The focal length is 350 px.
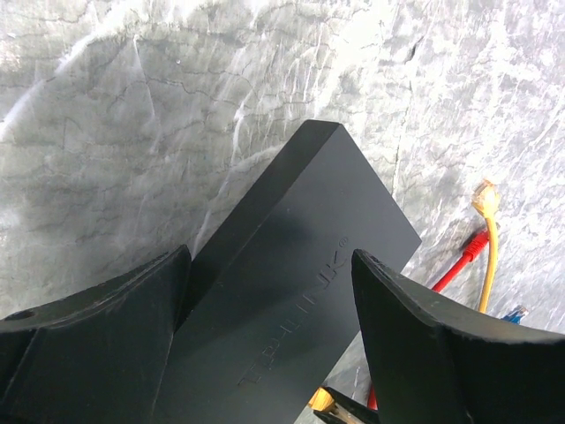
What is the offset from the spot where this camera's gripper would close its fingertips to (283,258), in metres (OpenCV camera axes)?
(0.007, 0.001, 0.001)

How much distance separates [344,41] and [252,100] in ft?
0.190

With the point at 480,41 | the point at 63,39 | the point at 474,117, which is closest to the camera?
the point at 63,39

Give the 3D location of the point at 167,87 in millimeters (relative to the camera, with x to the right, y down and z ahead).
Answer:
(-43, -48, 131)

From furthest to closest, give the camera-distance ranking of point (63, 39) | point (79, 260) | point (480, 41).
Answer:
point (480, 41) > point (79, 260) > point (63, 39)

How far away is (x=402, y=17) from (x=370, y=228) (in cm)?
11.4

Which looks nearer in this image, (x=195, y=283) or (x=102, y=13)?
(x=102, y=13)

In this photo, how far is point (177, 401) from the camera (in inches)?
5.57

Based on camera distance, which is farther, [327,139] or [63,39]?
[327,139]

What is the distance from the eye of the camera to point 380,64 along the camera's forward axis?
0.183 meters

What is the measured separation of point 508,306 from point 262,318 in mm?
339

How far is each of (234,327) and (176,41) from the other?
4.54 inches

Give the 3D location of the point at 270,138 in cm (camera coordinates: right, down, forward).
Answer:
(-0.5, -3.5, 16.0)

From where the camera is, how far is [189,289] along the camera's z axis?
0.145 metres

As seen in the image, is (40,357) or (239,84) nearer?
(40,357)

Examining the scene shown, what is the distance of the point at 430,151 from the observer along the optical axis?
0.225 m

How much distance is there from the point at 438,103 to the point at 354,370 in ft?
0.626

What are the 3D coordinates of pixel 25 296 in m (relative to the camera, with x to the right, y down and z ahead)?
(-0.093, 0.030, 0.125)

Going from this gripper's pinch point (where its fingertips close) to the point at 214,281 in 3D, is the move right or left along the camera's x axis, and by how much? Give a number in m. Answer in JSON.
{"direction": "left", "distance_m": 0.021}

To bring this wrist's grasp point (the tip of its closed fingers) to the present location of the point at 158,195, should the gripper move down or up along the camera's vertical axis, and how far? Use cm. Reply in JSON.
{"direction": "up", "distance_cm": 2.5}

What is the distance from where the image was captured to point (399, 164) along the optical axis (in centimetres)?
21.3

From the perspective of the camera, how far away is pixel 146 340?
10.8 cm

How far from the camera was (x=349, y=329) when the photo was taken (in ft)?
0.619

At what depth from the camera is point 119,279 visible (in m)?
0.103

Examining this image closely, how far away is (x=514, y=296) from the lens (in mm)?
370

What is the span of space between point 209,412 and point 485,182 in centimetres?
25.5

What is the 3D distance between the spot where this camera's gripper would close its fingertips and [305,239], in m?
0.018
